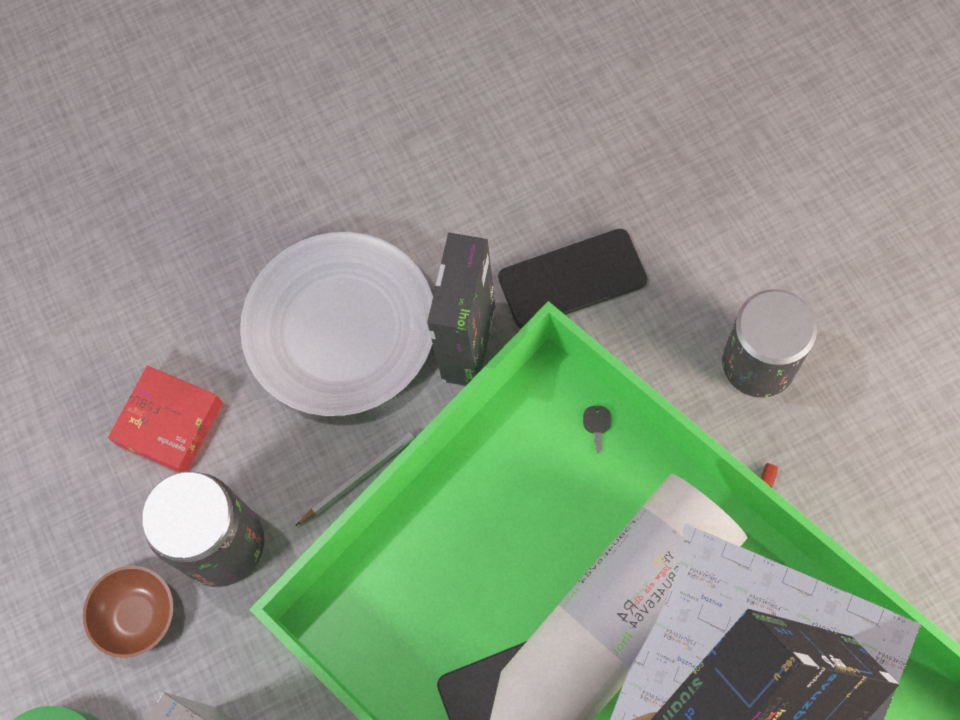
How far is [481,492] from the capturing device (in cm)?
125.5

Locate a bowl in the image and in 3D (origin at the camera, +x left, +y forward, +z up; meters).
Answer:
[127, 611], at (0.338, 1.234, -0.241)

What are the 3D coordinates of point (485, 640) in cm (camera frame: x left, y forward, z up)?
(-0.5, 120.9, -26.3)

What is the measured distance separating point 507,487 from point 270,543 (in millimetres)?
237

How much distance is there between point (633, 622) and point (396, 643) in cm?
24.0

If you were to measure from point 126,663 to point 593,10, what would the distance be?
845mm

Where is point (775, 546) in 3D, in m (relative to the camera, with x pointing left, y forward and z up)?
(-0.281, 1.223, -0.177)

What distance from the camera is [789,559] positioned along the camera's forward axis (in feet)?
3.998

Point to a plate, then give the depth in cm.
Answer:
[337, 323], 132.0 cm

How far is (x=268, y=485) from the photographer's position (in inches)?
50.07

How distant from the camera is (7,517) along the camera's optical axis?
4.184ft

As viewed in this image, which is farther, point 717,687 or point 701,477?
point 701,477

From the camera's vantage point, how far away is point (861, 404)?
1267 mm

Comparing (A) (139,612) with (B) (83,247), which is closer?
(A) (139,612)

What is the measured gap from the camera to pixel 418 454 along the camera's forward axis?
1217mm

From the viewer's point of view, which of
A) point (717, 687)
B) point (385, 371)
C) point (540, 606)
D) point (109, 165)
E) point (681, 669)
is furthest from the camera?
point (109, 165)

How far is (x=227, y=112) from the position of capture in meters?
1.412

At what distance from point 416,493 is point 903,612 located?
46.2 centimetres

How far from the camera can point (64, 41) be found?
1453 millimetres
